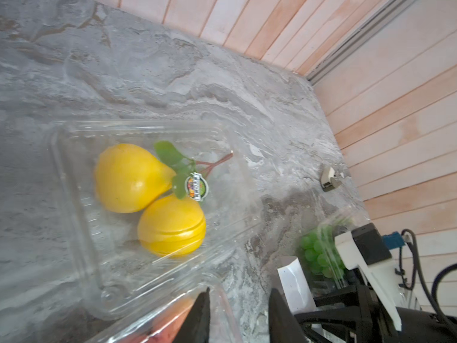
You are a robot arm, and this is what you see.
> Euclidean distance, fingertips → the round sticker located at 196,186? Reply in plain English.
The round sticker located at 196,186 is located 0.101 meters from the end effector's fingertips.
> lateral offset of the yellow-fruit box located at 112,249 from the gripper fingers? Reply in plain English.
The side-to-side move that centers the gripper on the yellow-fruit box located at 112,249 is 0.116 meters left.
> What's the depth of the yellow-fruit box located at 112,249 in this frame? Reply in plain English.
Measured from the camera, the yellow-fruit box located at 112,249 is 0.186 meters away.
